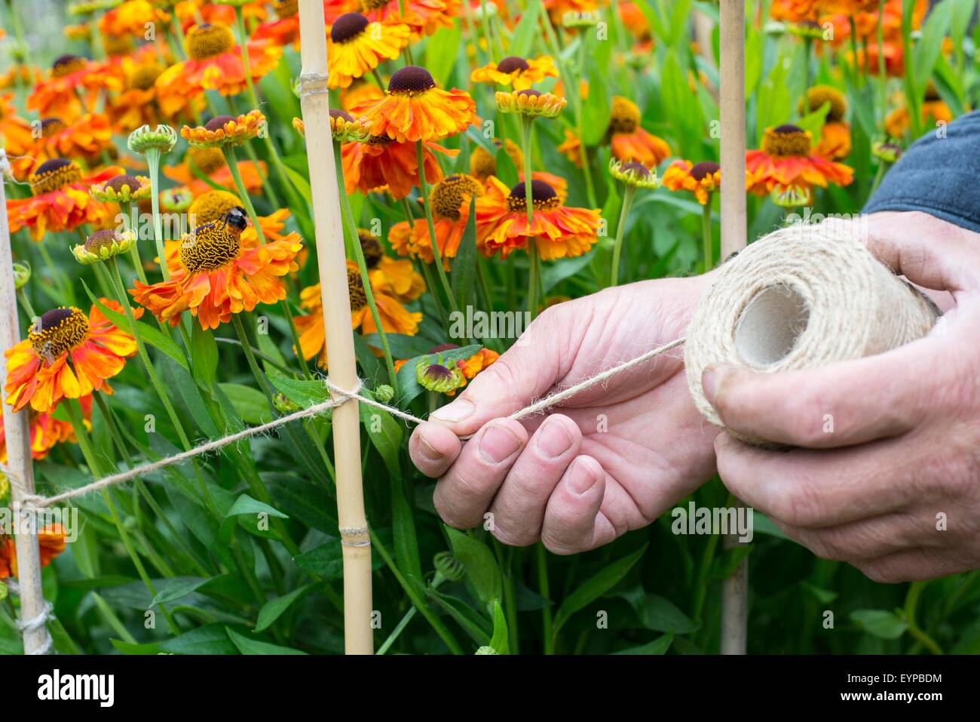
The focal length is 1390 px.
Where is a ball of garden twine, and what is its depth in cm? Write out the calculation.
Pixel: (802, 307)
Edges: (688, 336), (905, 281)
Apparent size = sqrt((905 - 688)^2 + (336 - 281)^2) = 224 px
True size ≈ 8.2 cm
Distance from the camera = focal length * true size / apparent size = 1390 * 8.2 / 224 = 50.9 cm
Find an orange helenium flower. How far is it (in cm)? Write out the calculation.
Pixel: (219, 276)
Edges: (137, 301), (302, 247)
Apparent size = sqrt((302 - 137)^2 + (301 - 247)^2) = 174 px
True size ≈ 6.8 cm
Distance from the camera = focal length * true size / apparent size = 1390 * 6.8 / 174 = 54.3 cm
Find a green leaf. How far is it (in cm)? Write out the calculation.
Pixel: (464, 264)
Edges: (460, 307), (473, 198)
Apparent size = sqrt((473 - 460)^2 + (307 - 198)^2) = 110 px
True size ≈ 4.8 cm
Distance from the camera = focal length * true size / apparent size = 1390 * 4.8 / 110 = 60.7 cm
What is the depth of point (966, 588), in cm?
69.9
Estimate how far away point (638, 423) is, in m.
0.620
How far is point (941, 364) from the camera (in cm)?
48.4
